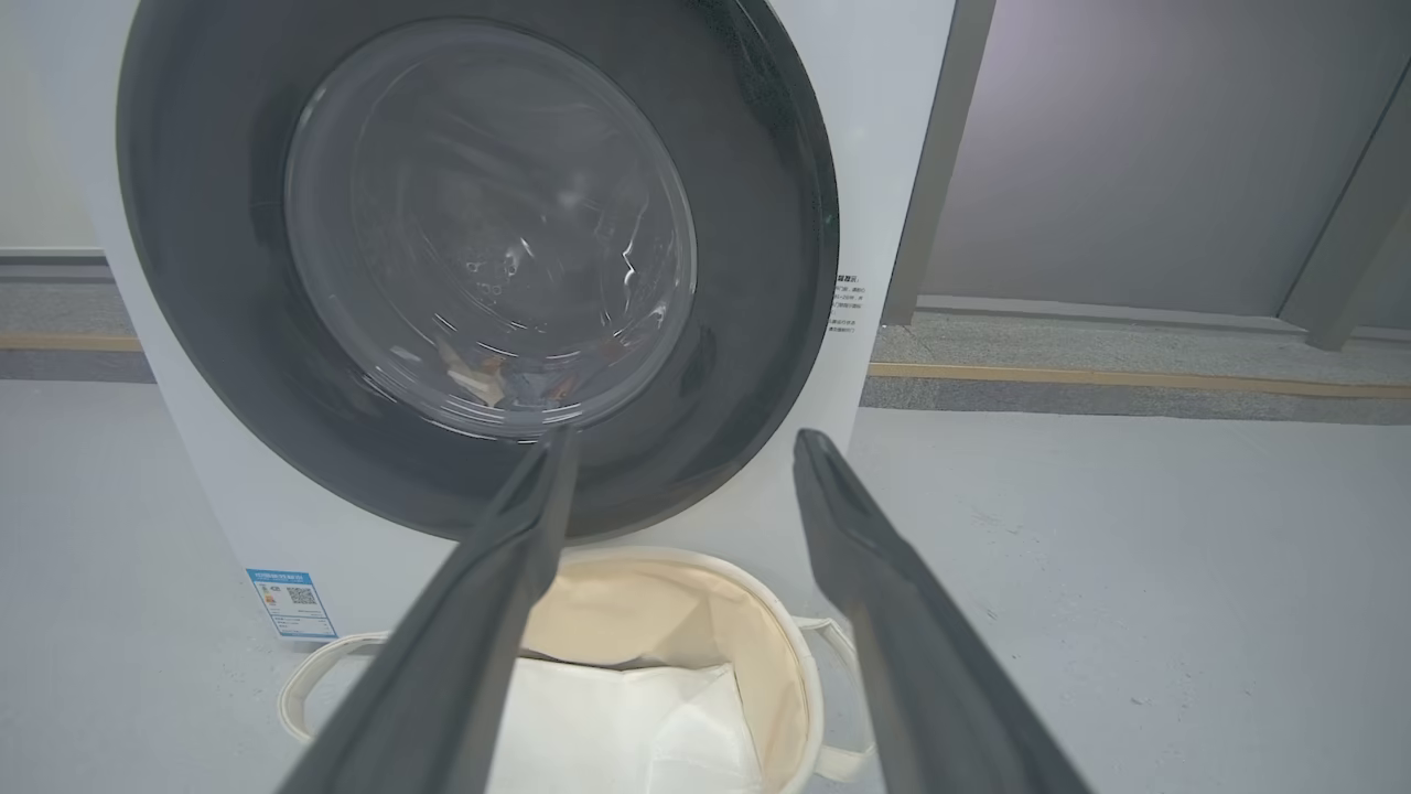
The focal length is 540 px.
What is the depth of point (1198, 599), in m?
0.793
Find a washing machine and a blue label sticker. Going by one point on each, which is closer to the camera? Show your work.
Washing machine: at (487, 218), depth ≈ 43.8 cm
Blue label sticker: at (287, 591), depth ≈ 54.3 cm
Comparison: 43.8 < 54.3
Answer: washing machine
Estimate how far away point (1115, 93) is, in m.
1.250
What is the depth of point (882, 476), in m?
1.024
